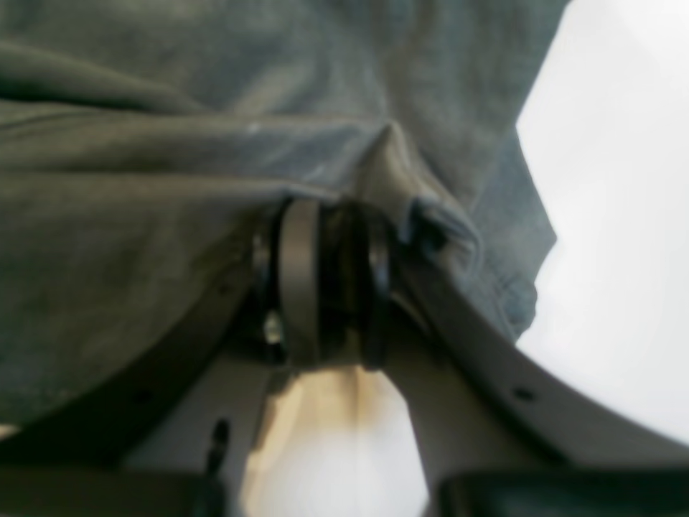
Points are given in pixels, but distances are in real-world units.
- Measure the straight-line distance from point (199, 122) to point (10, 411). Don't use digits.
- Ten centimetres.
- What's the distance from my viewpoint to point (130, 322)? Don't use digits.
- Eleven centimetres.
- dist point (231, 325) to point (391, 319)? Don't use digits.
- Three centimetres.
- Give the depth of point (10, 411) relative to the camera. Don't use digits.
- Eleven centimetres.
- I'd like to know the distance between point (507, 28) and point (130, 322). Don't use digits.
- Fifteen centimetres.
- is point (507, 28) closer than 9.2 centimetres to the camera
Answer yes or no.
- No.
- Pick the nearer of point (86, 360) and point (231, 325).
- Point (231, 325).
